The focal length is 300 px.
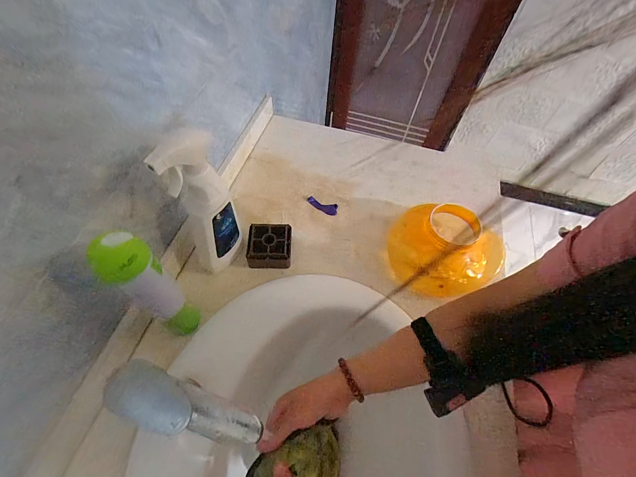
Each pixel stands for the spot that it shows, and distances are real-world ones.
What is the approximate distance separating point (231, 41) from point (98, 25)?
32.2 cm

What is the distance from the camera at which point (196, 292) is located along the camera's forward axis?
0.521m

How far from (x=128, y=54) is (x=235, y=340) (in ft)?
1.401

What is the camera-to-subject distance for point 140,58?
362mm

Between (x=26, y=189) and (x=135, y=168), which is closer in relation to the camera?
(x=26, y=189)

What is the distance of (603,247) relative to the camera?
0.793 ft

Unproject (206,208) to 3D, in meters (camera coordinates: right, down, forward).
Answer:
(-0.159, -0.042, 0.429)

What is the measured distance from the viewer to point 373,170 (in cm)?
72.7

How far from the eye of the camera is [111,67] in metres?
0.328

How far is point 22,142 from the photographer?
0.862 feet

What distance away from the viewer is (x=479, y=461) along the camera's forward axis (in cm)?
44.3

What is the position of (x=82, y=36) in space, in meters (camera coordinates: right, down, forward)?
(-0.226, -0.194, 0.289)

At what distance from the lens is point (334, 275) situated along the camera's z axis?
0.561m

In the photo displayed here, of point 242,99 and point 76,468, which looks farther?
point 242,99

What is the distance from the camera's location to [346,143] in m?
0.830

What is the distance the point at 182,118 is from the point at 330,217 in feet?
1.078

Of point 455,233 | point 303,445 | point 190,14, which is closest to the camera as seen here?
point 303,445

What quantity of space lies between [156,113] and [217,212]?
0.501 ft

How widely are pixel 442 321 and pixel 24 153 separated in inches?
18.03

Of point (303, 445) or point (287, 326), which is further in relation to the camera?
point (287, 326)

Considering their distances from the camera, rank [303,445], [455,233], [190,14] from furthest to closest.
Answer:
[455,233]
[190,14]
[303,445]

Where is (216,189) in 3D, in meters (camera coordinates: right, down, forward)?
(-0.144, -0.069, 0.428)

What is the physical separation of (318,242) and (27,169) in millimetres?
431
